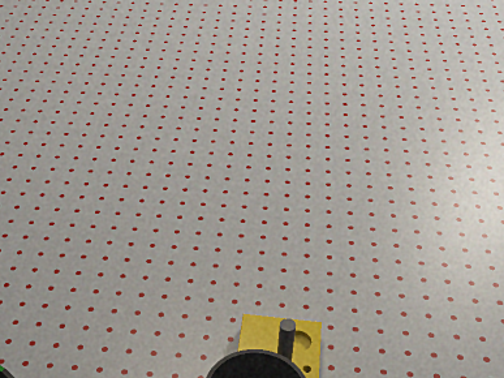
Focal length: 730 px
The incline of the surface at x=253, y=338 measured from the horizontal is 0°.
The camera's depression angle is 41°.
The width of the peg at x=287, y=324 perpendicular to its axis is 1 centimeter.
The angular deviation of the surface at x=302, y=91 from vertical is 90°.
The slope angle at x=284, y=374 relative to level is 89°.
